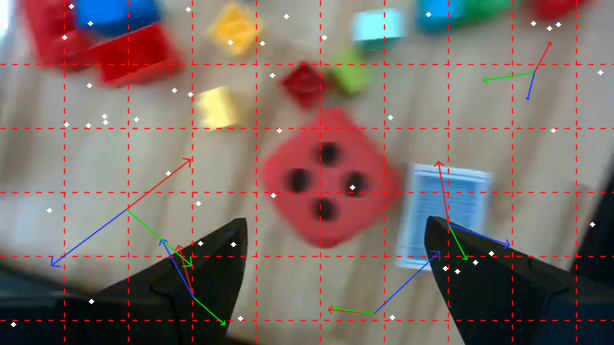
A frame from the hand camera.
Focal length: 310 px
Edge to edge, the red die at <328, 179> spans 7.9 centimetres.
